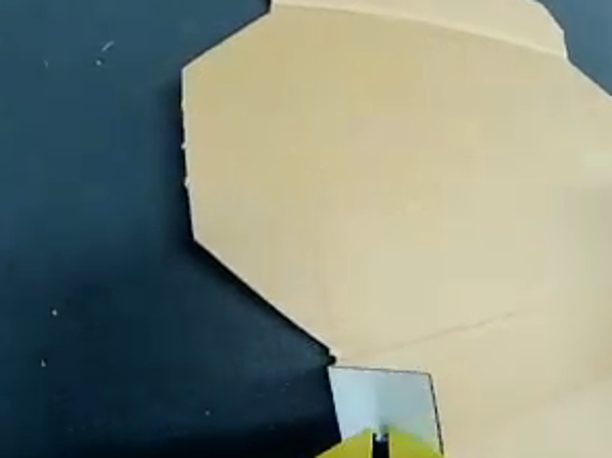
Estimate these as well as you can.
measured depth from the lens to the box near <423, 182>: 0.159 m.
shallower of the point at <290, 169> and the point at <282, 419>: The point at <282, 419>.
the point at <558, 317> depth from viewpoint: 0.159 m.
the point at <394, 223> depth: 0.150 m.
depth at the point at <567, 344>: 0.156 m.
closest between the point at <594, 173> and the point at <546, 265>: The point at <546, 265>.
